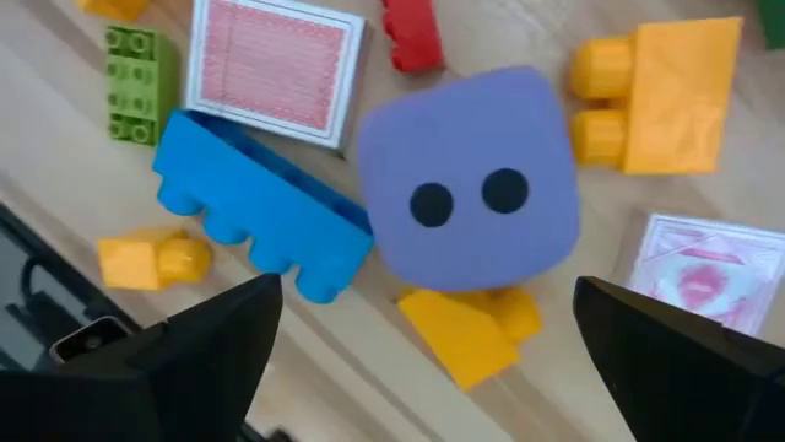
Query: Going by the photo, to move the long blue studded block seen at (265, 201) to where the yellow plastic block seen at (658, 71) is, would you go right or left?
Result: Right
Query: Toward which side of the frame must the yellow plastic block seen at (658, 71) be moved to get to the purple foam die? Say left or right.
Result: Left
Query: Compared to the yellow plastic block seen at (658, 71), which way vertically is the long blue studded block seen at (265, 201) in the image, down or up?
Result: Down
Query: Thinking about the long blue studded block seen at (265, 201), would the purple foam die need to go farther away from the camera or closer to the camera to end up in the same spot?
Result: Farther
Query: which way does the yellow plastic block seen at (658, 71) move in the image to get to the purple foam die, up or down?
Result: Down
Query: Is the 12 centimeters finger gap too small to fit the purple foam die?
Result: No
